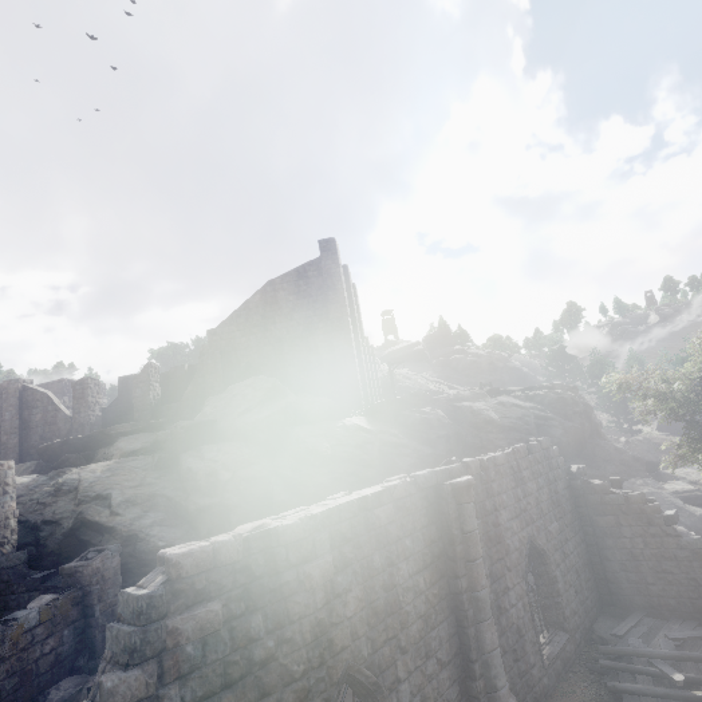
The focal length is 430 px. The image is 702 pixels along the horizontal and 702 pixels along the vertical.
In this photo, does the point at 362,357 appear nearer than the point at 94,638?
No

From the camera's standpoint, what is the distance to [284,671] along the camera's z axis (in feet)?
22.9

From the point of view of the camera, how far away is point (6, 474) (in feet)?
60.4

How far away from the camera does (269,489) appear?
20.5 m

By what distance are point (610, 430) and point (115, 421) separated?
57148 mm

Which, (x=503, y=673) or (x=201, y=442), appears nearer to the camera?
(x=503, y=673)

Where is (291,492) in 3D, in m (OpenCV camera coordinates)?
(-2.77, 6.72, 20.45)

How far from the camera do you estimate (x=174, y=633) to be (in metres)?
6.06

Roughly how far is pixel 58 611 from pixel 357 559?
12429 millimetres

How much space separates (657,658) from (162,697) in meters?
13.4

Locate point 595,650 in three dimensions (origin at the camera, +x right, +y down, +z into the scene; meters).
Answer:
(8.14, 9.99, 14.00)

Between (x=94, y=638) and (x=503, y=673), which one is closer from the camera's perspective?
(x=503, y=673)

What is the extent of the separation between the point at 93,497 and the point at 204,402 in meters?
10.4

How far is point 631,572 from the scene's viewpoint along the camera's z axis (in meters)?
15.9

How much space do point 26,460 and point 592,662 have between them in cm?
3591

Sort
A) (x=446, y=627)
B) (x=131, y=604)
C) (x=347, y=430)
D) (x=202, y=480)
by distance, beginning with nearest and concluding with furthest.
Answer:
(x=131, y=604) < (x=446, y=627) < (x=202, y=480) < (x=347, y=430)

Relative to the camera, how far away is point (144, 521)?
64.9 feet

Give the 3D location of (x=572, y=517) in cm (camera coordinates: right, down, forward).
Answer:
(872, 659, 1652)

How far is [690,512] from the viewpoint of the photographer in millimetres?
23649

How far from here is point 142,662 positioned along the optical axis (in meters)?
5.74

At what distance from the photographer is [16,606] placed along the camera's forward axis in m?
16.6

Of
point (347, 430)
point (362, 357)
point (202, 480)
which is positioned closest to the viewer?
point (202, 480)

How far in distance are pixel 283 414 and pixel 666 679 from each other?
17.8m
